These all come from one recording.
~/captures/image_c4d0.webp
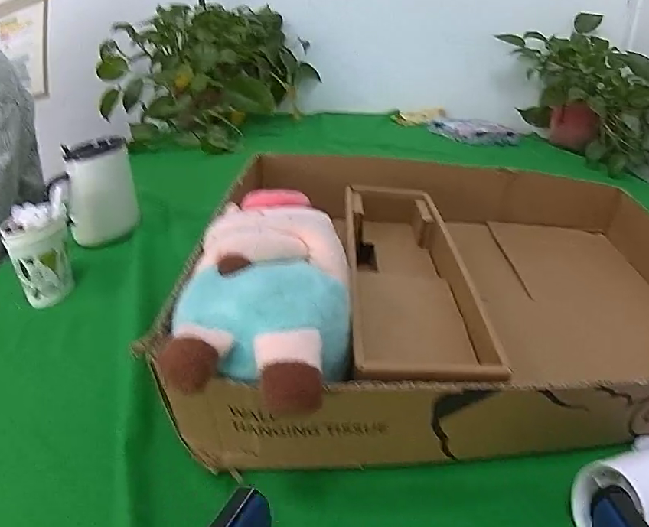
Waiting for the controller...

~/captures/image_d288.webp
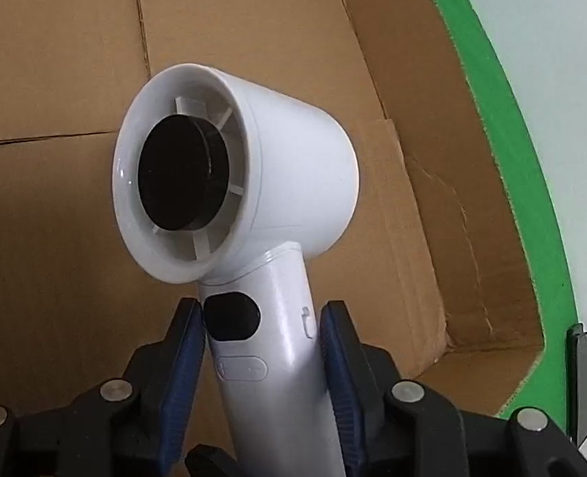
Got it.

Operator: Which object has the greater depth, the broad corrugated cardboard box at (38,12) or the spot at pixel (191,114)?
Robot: the broad corrugated cardboard box at (38,12)
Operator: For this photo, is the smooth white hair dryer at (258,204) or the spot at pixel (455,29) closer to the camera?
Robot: the smooth white hair dryer at (258,204)
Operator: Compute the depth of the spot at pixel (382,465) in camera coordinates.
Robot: 6.8 centimeters
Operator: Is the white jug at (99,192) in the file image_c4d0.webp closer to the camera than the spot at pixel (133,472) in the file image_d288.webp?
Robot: no
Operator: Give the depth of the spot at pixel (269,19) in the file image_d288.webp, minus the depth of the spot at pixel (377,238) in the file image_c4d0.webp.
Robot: -18.7 centimeters
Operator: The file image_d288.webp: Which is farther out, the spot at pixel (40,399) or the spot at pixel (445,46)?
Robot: the spot at pixel (445,46)
